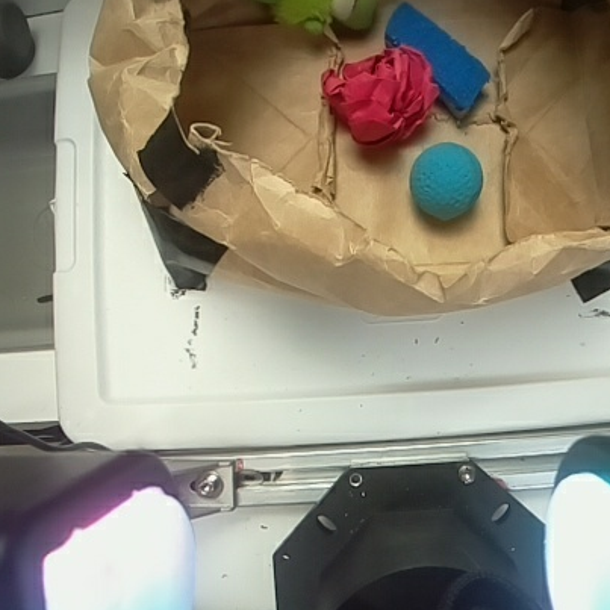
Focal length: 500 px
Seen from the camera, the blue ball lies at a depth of 0.268 m.
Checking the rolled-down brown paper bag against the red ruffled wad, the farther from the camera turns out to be the red ruffled wad.
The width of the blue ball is 0.040 m.
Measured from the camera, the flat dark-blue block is 0.282 m away.
